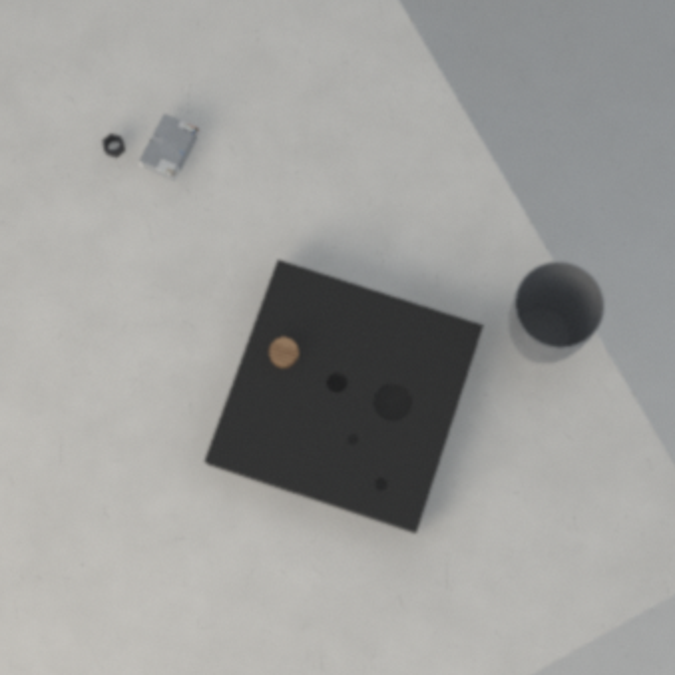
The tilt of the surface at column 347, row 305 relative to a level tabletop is 0 degrees.
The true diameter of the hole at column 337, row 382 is 19 millimeters.
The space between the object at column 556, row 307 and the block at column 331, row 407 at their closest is 23 millimeters.
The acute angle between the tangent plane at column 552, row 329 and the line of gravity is 90 degrees.
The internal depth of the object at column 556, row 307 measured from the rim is 95 millimeters.
